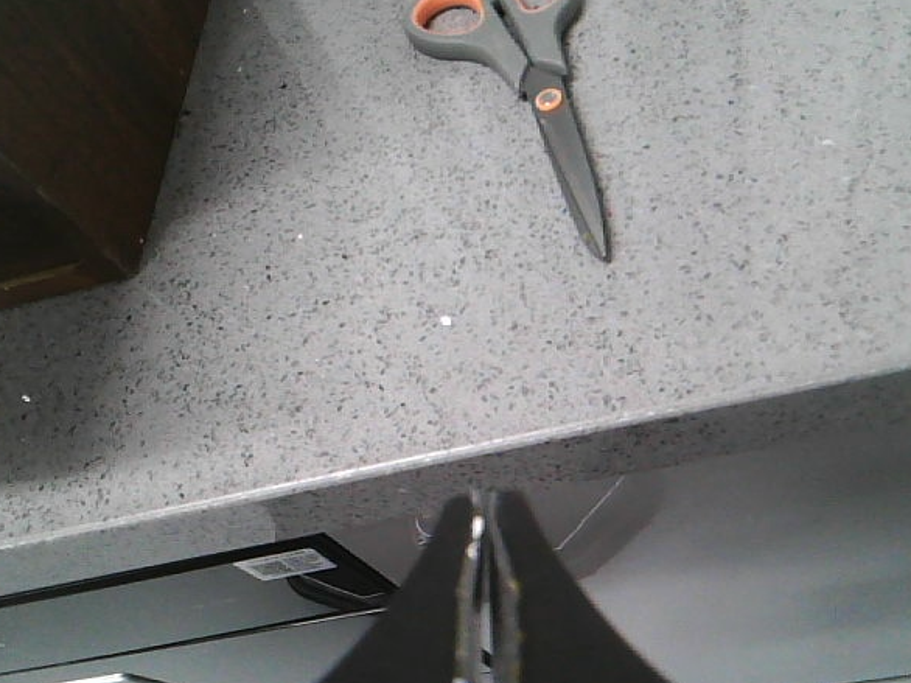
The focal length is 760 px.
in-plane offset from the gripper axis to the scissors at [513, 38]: Right 1.7 centimetres and up 7.8 centimetres.
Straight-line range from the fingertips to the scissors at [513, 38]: 27.7 centimetres.
